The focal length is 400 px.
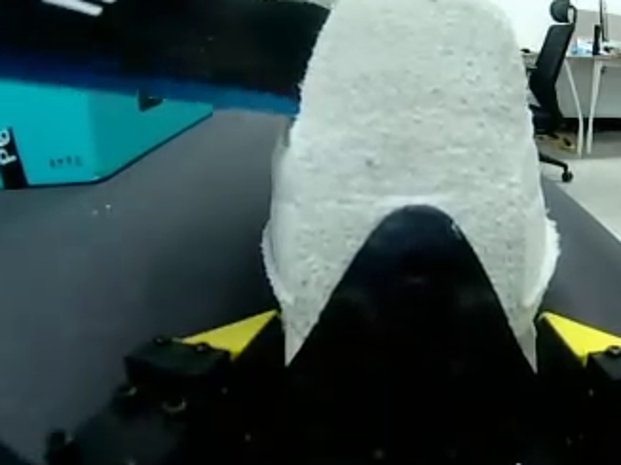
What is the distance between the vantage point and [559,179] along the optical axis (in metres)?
2.03

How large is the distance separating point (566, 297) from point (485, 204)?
10.1 centimetres

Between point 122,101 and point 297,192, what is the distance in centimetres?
38.2

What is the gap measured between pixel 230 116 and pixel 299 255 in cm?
55.6

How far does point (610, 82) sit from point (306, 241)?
3.61m

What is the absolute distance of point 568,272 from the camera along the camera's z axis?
159 mm

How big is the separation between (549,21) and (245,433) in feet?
11.17

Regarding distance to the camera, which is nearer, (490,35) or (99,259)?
(490,35)

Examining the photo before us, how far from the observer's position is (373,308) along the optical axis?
79 millimetres

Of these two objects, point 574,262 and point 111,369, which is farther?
point 574,262

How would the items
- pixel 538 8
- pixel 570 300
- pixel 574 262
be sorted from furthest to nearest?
pixel 538 8, pixel 574 262, pixel 570 300

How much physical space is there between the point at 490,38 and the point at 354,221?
5.4 cm

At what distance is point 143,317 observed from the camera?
17.4 centimetres

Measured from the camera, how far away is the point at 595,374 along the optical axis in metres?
0.06

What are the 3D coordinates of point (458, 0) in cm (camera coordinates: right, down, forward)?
(3.3, -5.5, 7.9)

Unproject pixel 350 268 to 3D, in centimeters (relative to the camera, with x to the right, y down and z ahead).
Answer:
(0.8, 0.8, 8.4)

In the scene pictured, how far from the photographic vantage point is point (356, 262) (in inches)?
3.28

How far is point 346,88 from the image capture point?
0.09m

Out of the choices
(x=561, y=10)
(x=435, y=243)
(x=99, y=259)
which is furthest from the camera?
(x=561, y=10)

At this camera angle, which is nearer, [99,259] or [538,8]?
[99,259]

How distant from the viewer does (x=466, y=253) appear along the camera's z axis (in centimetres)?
7.8

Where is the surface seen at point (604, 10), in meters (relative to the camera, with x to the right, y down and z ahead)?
(2.217, -1.713, 2.120)

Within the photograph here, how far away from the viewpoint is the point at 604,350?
69 mm
